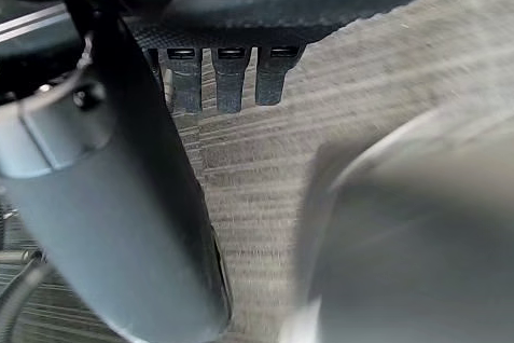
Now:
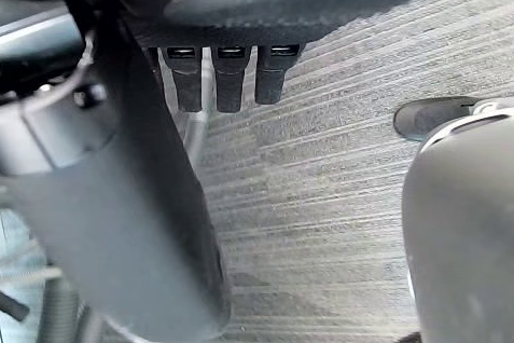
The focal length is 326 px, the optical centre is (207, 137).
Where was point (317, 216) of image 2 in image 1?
[245, 239]
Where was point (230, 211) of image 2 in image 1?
hidden
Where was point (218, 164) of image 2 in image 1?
hidden
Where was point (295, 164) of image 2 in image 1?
[232, 188]
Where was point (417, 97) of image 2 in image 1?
[339, 142]
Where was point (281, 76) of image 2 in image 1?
on the gripper
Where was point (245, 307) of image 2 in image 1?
hidden
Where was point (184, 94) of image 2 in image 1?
on the gripper
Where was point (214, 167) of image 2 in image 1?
hidden
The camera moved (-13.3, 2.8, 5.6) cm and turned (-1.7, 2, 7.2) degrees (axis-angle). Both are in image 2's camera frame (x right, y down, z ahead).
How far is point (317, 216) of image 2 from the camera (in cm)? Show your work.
Match in image 1: (245, 239)
Lens distortion: small
With the camera's turn undone = (245, 239) rotated by (1.7, -2, -7.2) degrees = (245, 223)
Parallax in x = 245 − 317 = -72 px
Pixels from centre = 245 − 207 = 38 px
Depth = (focal length × move right − pixels from centre × move ahead) / parallax = (326 × (-13.3) − 38 × 5.6) / (-72) = (-4335.8 − 212.8) / (-72) = -4548.6 / (-72) = 63.2 cm
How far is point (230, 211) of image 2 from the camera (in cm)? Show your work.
Match in image 1: hidden, so can't triangulate
Estimated depth ≈ 70.8 cm
